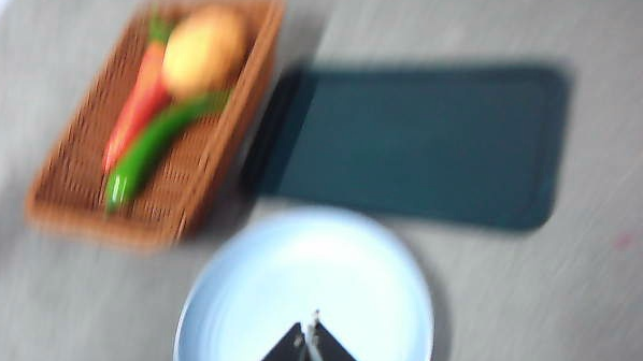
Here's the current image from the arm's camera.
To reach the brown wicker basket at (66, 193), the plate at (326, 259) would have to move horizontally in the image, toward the left.
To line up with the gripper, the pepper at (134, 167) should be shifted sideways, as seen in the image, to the right.
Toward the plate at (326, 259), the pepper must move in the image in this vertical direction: down.
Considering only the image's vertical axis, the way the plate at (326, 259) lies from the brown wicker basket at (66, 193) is down.
